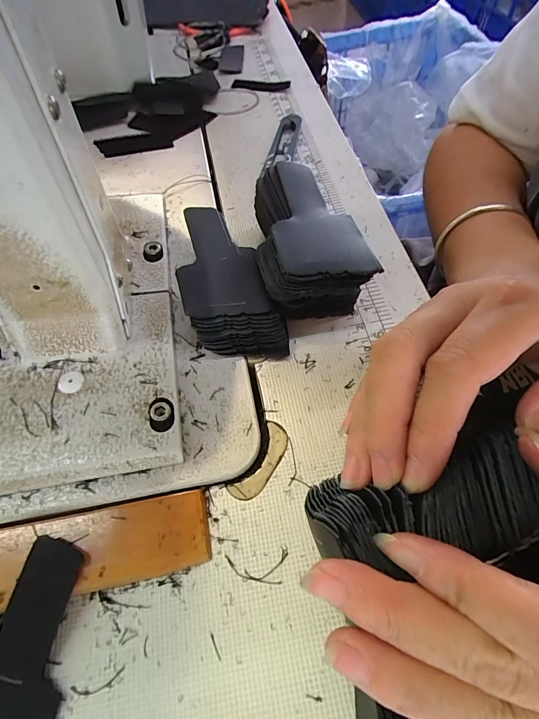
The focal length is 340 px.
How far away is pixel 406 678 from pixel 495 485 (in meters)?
0.063

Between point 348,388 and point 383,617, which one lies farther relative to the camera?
point 348,388

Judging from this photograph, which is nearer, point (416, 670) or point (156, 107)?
point (416, 670)

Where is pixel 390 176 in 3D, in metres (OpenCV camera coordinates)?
(0.269, -0.405, 0.758)

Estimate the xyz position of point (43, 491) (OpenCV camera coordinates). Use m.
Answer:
(-0.102, 0.060, 0.155)

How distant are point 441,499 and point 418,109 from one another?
78.5 centimetres

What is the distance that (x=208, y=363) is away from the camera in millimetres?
195

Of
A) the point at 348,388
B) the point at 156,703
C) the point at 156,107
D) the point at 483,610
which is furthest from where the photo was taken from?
the point at 156,107

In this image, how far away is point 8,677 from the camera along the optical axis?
13.3 centimetres

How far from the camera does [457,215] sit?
231 millimetres

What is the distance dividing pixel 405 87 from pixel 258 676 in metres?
0.897

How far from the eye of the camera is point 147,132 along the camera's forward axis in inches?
11.67

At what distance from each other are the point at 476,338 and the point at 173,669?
0.562ft

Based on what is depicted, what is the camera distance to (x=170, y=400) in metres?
0.173

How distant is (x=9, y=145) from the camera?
0.102 m

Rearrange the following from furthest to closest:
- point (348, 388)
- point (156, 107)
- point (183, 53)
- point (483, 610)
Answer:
point (183, 53), point (156, 107), point (348, 388), point (483, 610)

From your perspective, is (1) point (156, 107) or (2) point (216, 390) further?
(1) point (156, 107)

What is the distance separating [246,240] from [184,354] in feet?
0.334

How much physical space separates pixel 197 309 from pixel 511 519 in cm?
15.6

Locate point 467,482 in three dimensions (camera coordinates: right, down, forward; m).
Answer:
(0.067, 0.042, 0.116)

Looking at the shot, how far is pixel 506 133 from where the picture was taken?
0.802 ft

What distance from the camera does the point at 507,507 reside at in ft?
0.372

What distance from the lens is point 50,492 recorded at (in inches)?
6.09
